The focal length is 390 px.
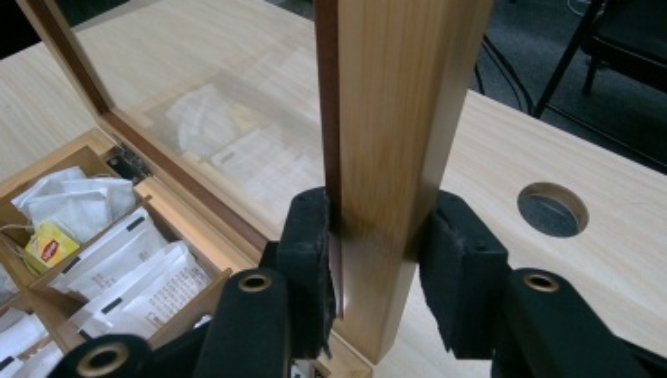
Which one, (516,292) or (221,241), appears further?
(221,241)

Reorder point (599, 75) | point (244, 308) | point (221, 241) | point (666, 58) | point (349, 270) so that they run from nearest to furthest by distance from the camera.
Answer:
point (244, 308), point (349, 270), point (221, 241), point (666, 58), point (599, 75)

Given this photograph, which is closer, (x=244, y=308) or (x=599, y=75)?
(x=244, y=308)

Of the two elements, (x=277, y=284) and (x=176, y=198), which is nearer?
(x=277, y=284)

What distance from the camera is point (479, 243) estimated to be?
74 mm

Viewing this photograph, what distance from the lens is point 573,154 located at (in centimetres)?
32.1

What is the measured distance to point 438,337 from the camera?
0.778 ft

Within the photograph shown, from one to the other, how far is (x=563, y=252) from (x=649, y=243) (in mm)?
63

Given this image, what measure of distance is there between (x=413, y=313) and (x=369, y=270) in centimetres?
16.3

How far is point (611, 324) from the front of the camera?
9.30 inches

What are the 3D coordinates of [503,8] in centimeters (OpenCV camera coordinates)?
(70.7, -75.1, 161.9)

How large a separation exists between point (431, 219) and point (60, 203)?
0.219m

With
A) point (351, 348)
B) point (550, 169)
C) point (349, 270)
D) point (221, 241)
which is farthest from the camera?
point (550, 169)

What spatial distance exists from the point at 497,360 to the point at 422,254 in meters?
0.030

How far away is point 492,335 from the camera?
0.246ft

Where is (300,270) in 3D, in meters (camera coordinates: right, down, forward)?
(-0.006, 0.015, 0.073)

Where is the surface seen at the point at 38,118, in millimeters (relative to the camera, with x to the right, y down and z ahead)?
(-283, -68, 379)

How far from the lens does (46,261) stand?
8.59 inches

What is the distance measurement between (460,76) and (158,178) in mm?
204

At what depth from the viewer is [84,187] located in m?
0.226

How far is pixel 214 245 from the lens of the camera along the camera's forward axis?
0.650 feet

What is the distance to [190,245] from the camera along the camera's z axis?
20.4 cm

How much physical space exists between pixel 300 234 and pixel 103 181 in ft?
0.640
